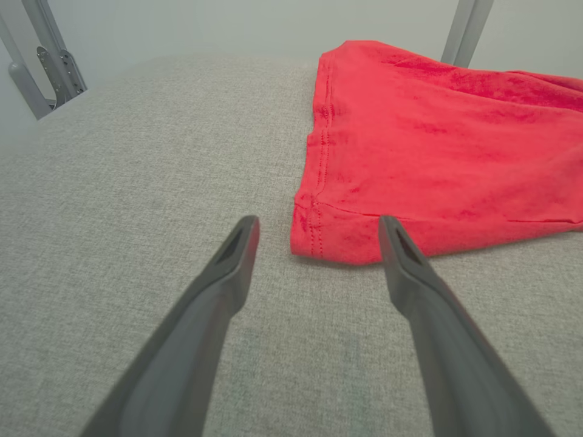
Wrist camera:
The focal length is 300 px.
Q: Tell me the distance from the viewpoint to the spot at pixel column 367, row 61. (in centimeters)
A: About 31.7 centimeters from the camera.
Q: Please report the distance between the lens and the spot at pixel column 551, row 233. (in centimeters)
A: That's 17.8 centimeters.
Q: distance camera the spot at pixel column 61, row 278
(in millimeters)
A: It's about 170 millimeters away.
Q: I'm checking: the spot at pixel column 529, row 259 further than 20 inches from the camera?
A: No.
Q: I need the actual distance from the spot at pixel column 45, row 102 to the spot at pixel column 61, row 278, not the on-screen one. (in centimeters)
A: approx 84.7 centimeters
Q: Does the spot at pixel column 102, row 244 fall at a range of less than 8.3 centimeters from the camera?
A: No.
